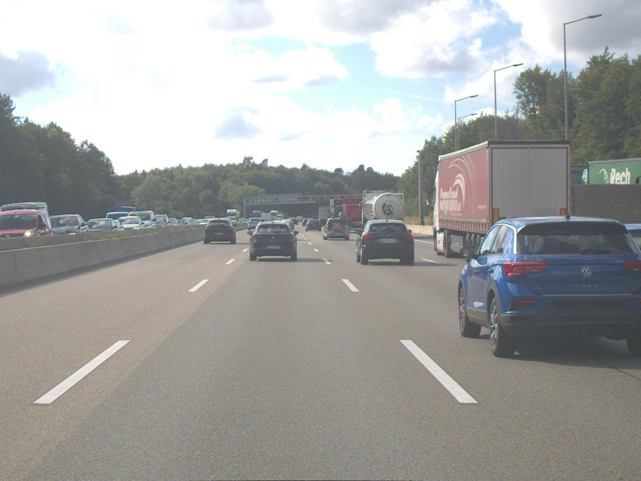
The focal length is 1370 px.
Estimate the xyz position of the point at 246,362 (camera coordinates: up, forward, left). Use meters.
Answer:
(-1.30, 14.77, 0.80)

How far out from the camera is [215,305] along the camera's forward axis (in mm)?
24318

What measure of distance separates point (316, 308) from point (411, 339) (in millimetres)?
6381

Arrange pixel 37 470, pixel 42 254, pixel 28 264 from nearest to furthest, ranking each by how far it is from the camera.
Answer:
pixel 37 470 < pixel 28 264 < pixel 42 254

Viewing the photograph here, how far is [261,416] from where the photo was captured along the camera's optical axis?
1070cm

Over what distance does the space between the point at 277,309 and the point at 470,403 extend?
11.7 meters

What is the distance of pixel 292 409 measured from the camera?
36.2 feet

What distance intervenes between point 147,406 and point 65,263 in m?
26.9

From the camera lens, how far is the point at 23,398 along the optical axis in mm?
11724

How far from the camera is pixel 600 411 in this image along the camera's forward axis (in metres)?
11.0

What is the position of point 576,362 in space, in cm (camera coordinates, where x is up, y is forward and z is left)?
(-126, 1431, -266)

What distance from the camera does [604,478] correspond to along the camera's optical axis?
8.12 metres

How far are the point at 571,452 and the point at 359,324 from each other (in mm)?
10857

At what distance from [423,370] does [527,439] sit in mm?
4251

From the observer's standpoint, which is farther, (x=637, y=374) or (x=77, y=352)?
(x=77, y=352)

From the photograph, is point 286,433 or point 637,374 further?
point 637,374

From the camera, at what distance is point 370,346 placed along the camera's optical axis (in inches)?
650

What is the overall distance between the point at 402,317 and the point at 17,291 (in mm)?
10267

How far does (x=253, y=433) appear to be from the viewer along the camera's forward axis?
970 cm

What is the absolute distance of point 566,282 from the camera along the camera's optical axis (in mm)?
13201

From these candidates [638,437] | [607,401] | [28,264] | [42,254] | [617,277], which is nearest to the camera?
[638,437]

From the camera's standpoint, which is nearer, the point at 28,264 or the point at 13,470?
the point at 13,470

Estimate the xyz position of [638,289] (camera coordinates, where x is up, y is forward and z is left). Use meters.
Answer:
(-0.46, 13.24, -3.05)
